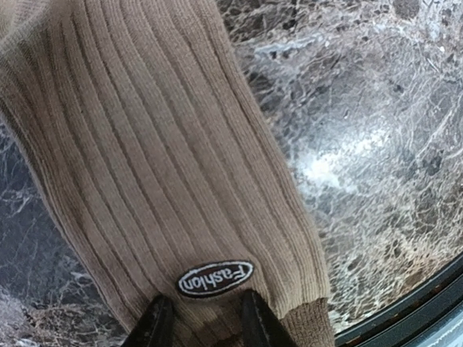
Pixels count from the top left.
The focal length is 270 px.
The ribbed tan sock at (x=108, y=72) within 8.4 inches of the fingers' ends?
yes

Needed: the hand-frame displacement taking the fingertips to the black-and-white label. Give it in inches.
0.0 inches right / 0.6 inches up / 0.0 inches forward

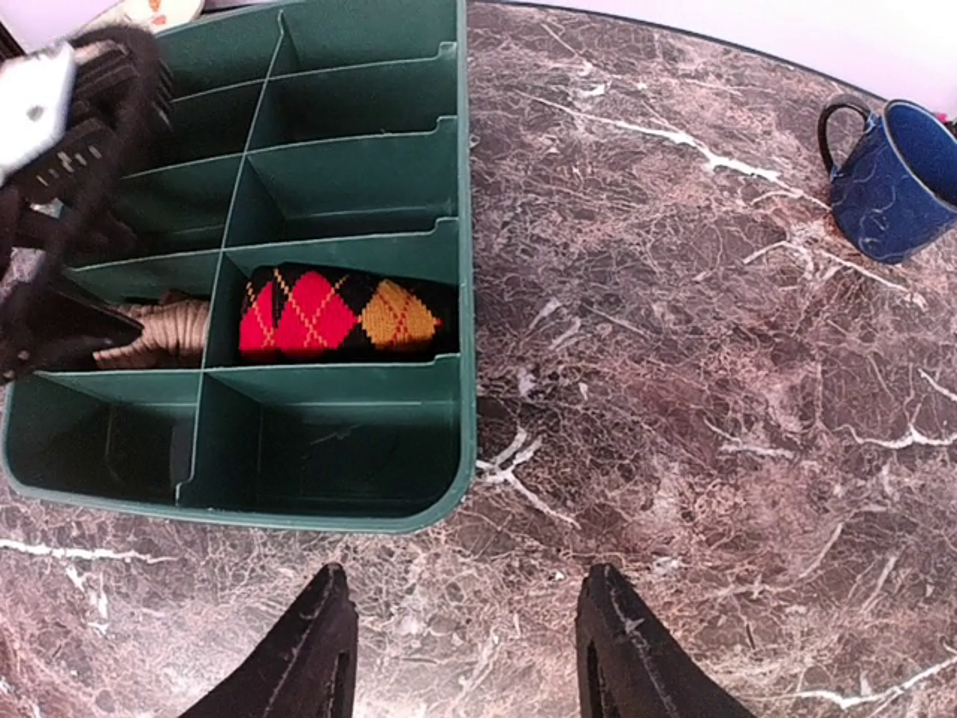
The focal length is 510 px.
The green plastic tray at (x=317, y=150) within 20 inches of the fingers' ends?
yes

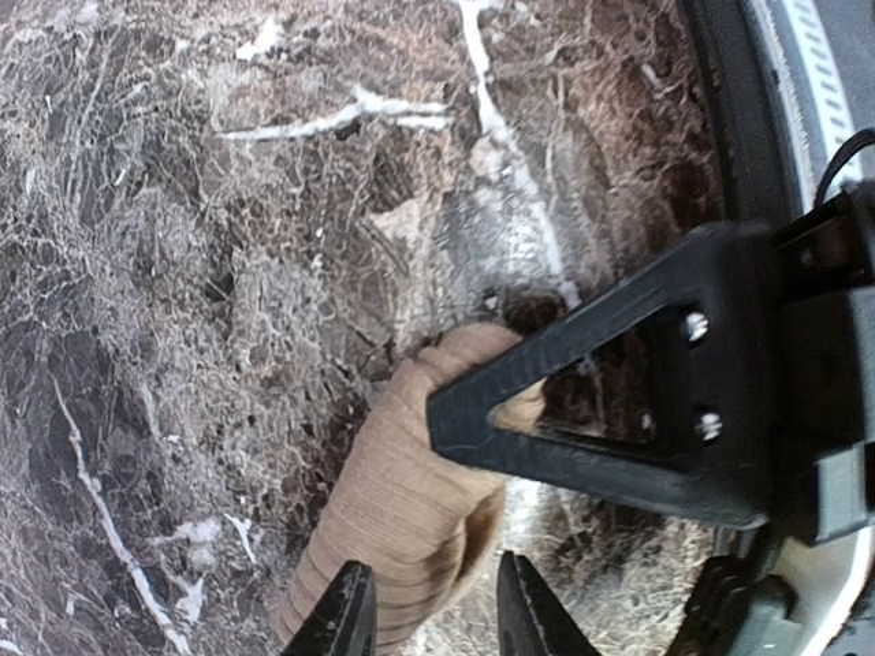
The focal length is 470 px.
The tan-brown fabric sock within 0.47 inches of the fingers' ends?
no

